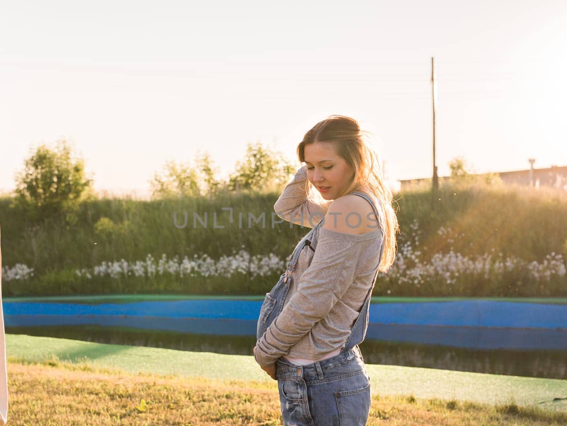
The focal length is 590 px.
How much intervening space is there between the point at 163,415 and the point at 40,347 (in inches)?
124

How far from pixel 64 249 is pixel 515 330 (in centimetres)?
871

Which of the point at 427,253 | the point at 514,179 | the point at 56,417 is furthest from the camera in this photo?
the point at 514,179

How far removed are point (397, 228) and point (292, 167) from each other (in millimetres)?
11624

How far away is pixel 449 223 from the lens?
1020cm

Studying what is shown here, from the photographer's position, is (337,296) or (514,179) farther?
(514,179)

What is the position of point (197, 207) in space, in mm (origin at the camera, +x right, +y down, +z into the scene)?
(-1727, -104, 11852)

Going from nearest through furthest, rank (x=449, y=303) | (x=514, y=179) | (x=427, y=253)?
(x=449, y=303) < (x=427, y=253) < (x=514, y=179)

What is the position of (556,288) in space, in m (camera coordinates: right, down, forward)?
(4.16, 1.15, 9.05)

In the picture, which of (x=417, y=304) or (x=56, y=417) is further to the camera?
(x=417, y=304)

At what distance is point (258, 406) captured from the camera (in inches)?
139

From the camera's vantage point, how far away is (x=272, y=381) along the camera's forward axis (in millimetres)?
4571

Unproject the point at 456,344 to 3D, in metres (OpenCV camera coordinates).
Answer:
(1.92, 1.45, 6.56)

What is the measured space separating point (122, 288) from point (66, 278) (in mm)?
1242

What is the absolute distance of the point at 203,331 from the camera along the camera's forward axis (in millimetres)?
7602

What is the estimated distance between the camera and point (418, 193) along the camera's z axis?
11089 millimetres

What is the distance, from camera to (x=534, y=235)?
32.3 feet

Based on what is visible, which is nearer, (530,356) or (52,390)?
(52,390)

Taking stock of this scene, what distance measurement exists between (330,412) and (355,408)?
3.0 inches

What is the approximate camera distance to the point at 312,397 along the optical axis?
1.60 metres

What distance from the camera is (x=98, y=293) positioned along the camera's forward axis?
1069cm

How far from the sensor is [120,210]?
1258 centimetres

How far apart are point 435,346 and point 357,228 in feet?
17.6
